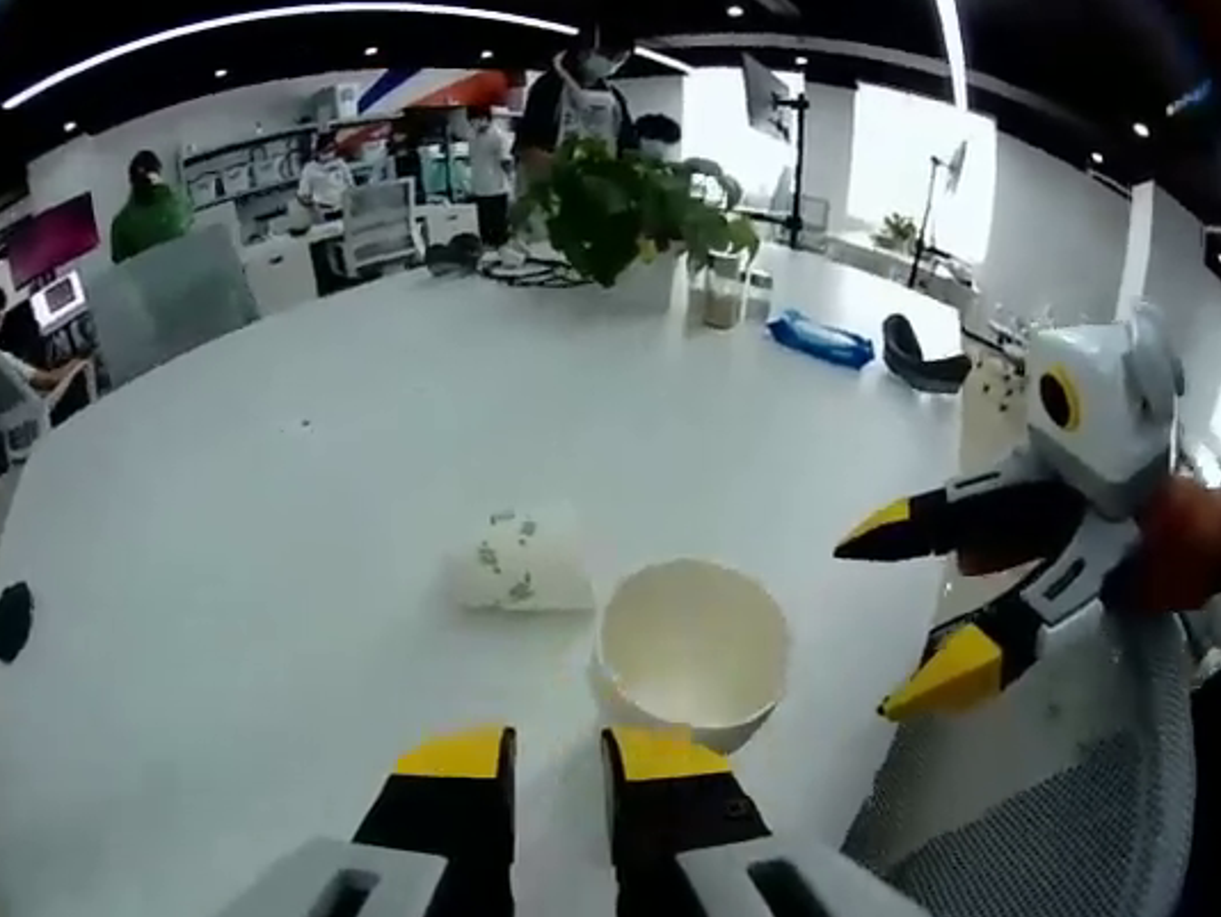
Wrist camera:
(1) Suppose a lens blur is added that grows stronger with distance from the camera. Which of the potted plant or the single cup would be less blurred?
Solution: The single cup.
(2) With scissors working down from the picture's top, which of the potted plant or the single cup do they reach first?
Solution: The potted plant.
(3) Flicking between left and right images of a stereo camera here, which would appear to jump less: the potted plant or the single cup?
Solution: The potted plant.
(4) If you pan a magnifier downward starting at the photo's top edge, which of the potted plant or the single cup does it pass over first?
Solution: The potted plant.
